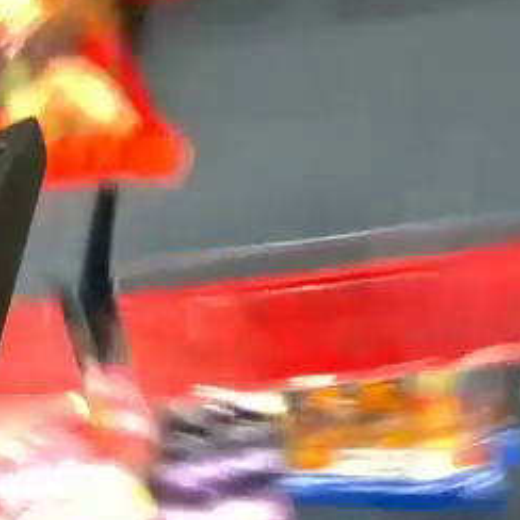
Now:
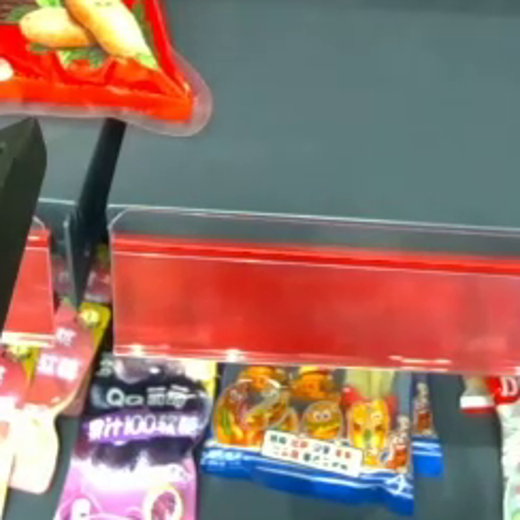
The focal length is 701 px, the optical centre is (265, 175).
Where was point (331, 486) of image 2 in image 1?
[414, 494]
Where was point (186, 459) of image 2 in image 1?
[261, 490]
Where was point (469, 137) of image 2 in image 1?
[446, 129]
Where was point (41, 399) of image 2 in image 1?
[116, 457]
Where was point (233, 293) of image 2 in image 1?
[246, 322]
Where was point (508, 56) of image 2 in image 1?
[474, 43]
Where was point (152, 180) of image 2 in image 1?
[150, 230]
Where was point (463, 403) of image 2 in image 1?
out of view
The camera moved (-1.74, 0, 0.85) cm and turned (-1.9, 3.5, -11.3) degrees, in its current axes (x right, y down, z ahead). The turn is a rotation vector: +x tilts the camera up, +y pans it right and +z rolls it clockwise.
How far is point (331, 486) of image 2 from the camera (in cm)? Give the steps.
Match in image 1: (414, 494)
Lens distortion: small
Corrected for the turn = (414, 494) rotated by (1.9, -3.5, 11.3) degrees = (307, 482)
Disparity in x = 307 - 331 = -24 px
Pixels from centre = 307 - 265 = 42 px
Depth = (focal length * move right - pixels from centre * move ahead) / disparity = (701 * (-1.74) - 42 * 0.85) / (-24) = (-1219.74 - 35.7) / (-24) = -1255.44 / (-24) = 52.3 cm
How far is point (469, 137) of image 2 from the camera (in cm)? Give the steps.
Match in image 1: (446, 129)
Lens distortion: small
Corrected for the turn = (446, 129) rotated by (1.9, -3.5, 11.3) degrees = (409, 138)
Disparity in x = 409 - 469 = -60 px
Pixels from centre = 409 - 265 = 144 px
Depth = (focal length * move right - pixels from centre * move ahead) / disparity = (701 * (-1.74) - 144 * 0.85) / (-60) = (-1219.74 - 122.4) / (-60) = -1342.14 / (-60) = 22.4 cm
